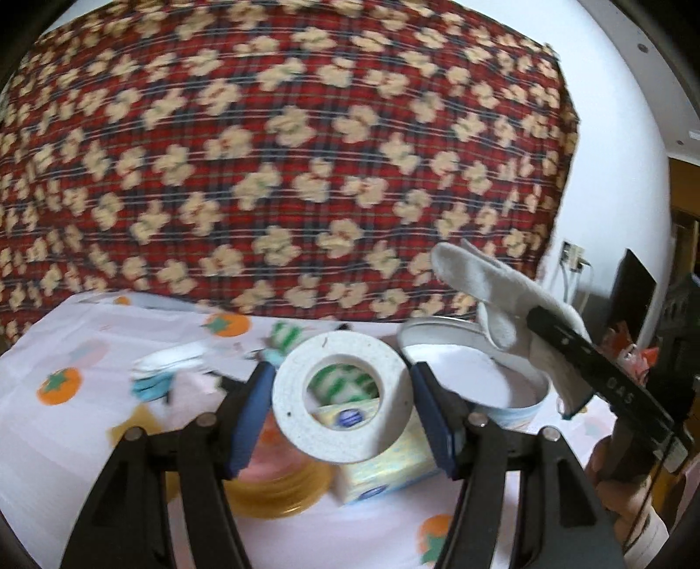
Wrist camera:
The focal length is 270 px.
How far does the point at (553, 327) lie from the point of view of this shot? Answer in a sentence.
It's 14.1 cm away.
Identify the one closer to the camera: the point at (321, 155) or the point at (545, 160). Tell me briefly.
The point at (321, 155).
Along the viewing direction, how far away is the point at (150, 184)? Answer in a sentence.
I'd estimate 34.2 cm.
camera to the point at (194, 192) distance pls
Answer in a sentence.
The camera is 37.2 cm from the point at (194, 192).
